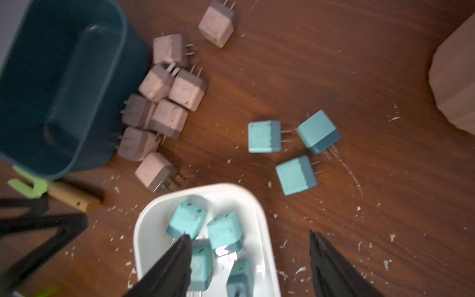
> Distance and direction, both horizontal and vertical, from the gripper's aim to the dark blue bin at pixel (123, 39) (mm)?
Before approaching the dark blue bin at pixel (123, 39), the arm must first move 155 millimetres to the left and 111 millimetres up.
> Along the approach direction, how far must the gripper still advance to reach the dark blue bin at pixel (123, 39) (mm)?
The approach-axis offset between the TCP and the dark blue bin at pixel (123, 39) is 191 millimetres.
